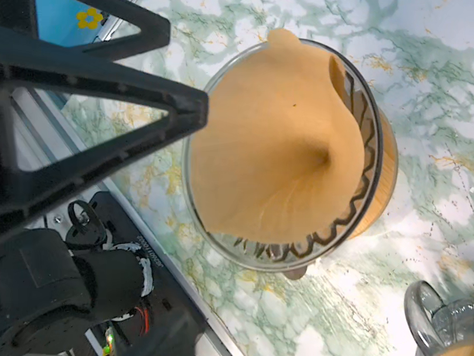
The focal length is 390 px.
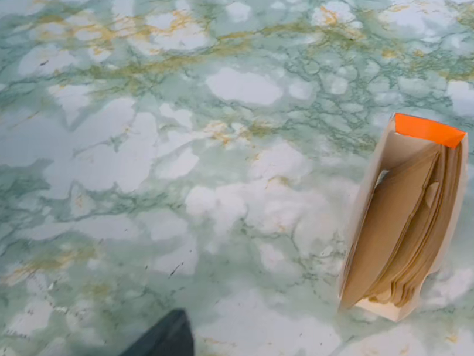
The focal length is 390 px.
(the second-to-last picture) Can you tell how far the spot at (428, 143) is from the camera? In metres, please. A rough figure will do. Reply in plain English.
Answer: In camera coordinates, the spot at (428, 143) has a depth of 0.33 m.
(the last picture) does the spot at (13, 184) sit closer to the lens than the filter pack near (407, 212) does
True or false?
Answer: False
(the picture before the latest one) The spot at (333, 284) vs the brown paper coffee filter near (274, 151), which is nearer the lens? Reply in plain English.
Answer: Between the brown paper coffee filter near (274, 151) and the spot at (333, 284), the nearer to the camera turns out to be the brown paper coffee filter near (274, 151).
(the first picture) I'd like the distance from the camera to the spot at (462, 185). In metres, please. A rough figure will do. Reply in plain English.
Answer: From the look of it, the spot at (462, 185) is 0.31 m from the camera.
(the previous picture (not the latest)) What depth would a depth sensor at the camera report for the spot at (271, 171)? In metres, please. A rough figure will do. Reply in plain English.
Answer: The spot at (271, 171) has a depth from the camera of 0.25 m.
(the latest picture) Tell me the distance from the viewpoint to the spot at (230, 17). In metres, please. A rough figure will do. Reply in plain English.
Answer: From the look of it, the spot at (230, 17) is 0.49 m from the camera.
